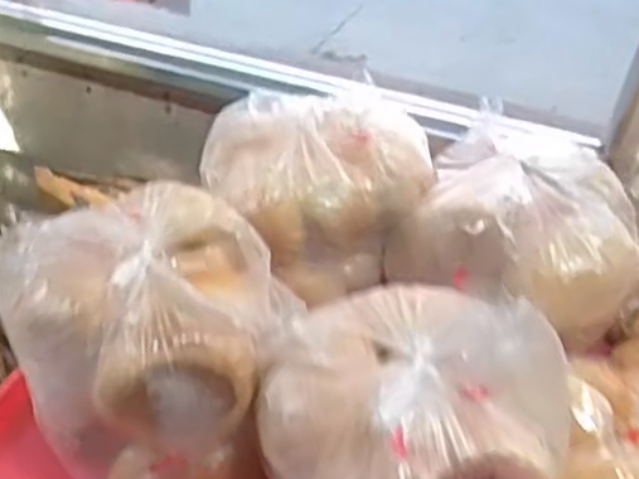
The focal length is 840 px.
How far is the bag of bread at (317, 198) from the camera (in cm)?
82.5
